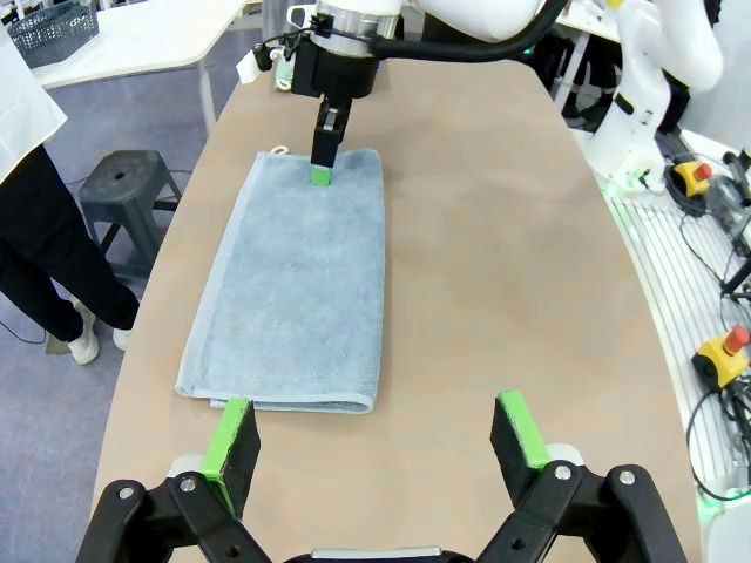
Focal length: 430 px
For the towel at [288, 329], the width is 18.9 centimetres.
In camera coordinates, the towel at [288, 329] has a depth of 41.0 centimetres.
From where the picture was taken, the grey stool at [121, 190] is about 115.0 centimetres away.
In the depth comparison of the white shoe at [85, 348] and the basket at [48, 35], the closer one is the basket.
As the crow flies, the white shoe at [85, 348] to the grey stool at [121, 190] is 53.8 centimetres.
